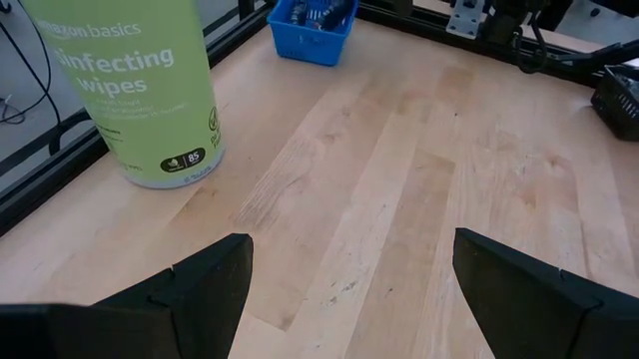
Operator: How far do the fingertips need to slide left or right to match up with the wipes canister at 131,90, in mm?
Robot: 147 mm to the left
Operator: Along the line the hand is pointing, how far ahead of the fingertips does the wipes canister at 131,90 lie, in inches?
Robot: 5.5 in
